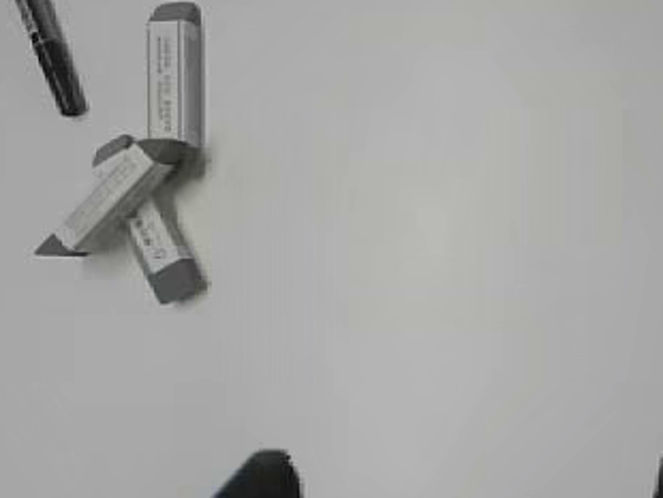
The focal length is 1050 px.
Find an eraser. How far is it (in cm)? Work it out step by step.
Pixel: (131, 167)
Endpoints: (49, 255), (154, 140)
Size in pixels = sqrt((154 - 49)^2 + (255 - 140)^2) = 156 px
Physical size: about 5.6 cm
Depth = focal length * physical size / size in pixels = 1050 * 5.6 / 156 = 37.7 cm
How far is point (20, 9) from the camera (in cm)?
38.6
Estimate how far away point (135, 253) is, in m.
0.375
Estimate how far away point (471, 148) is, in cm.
35.9
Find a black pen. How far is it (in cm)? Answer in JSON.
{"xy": [50, 50], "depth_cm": 38.3}
